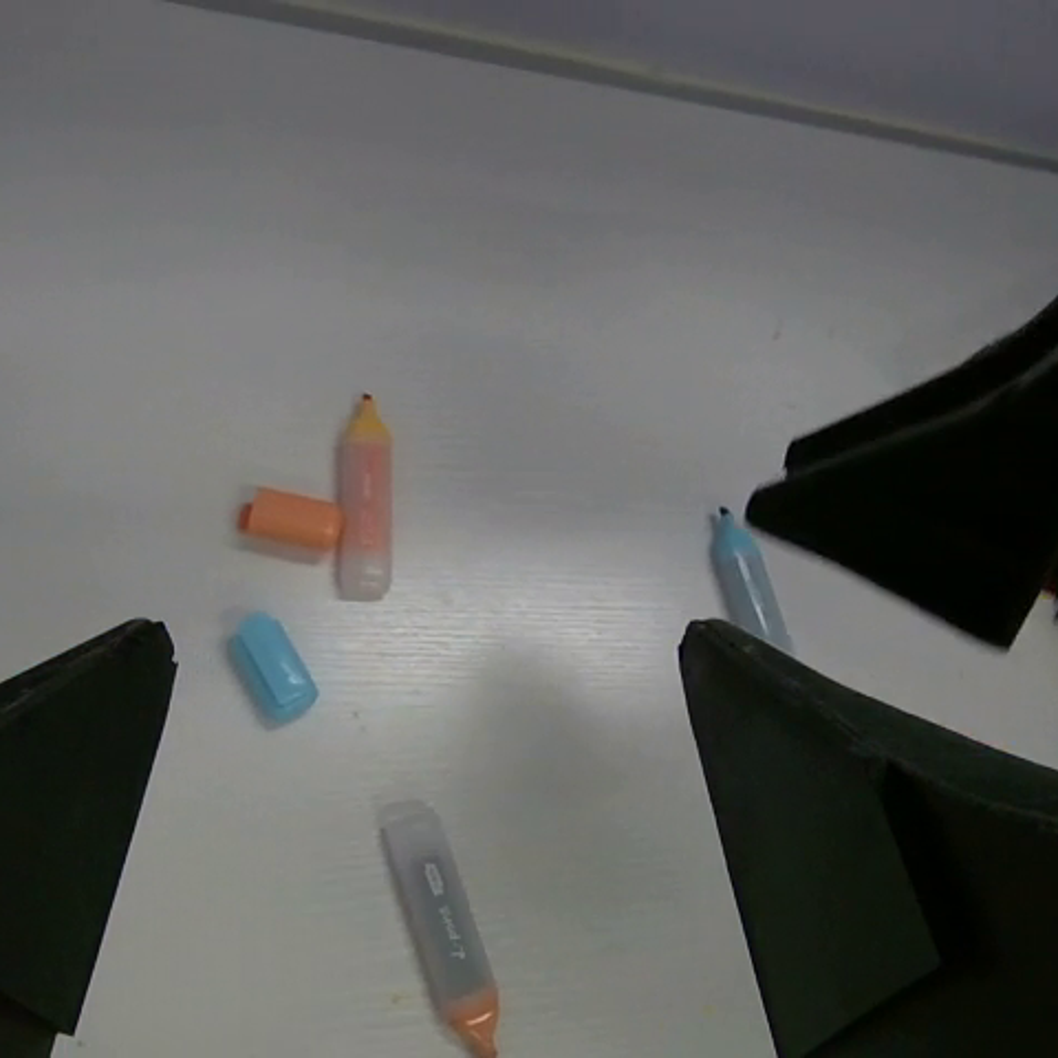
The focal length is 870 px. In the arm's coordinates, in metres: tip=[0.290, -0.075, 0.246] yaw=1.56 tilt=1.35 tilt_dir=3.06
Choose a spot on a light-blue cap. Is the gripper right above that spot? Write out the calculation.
Light-blue cap: pixel (278, 682)
Where the gripper would land: (289, 819)
Offset right in the image ≈ -0.010 m
Offset up in the image ≈ 0.052 m
Image right, in the arm's axes = (cos(yaw), sin(yaw)) = (cos(1.56), sin(1.56)) = (0.011, 1.000)
Image up, in the arm's axes = (-sin(yaw), cos(yaw)) = (-1.000, 0.011)
Move = offset right * image right + offset up * image up = -0.010 * (0.011, 1.000) + 0.052 * (-1.000, 0.011) = (-0.052, -0.009) m
Goal = tip + move = (0.290, -0.075) + (-0.052, -0.009) = (0.238, -0.084) m
Distance to move = sqrt((-0.052)^2 + (-0.009)^2) = 0.053 m
Lined up (within 0.02 m)? 0.053 >= 0.02, so no
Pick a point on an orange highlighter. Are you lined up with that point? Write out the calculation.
Orange highlighter: pixel (366, 450)
Where the gripper would land: (289, 819)
Offset right in the image ≈ 0.022 m
Offset up in the image ≈ 0.167 m
Image right, in the arm's axes = (cos(yaw), sin(yaw)) = (cos(1.56), sin(1.56)) = (0.011, 1.000)
Image up, in the arm's axes = (-sin(yaw), cos(yaw)) = (-1.000, 0.011)
Move = offset right * image right + offset up * image up = 0.022 * (0.011, 1.000) + 0.167 * (-1.000, 0.011) = (-0.167, 0.024) m
Goal = tip + move = (0.290, -0.075) + (-0.167, 0.024) = (0.123, -0.051) m
Distance to move = sqrt((-0.167)^2 + 0.024^2) = 0.169 m
Lined up (within 0.02 m)? 0.169 >= 0.02, so no
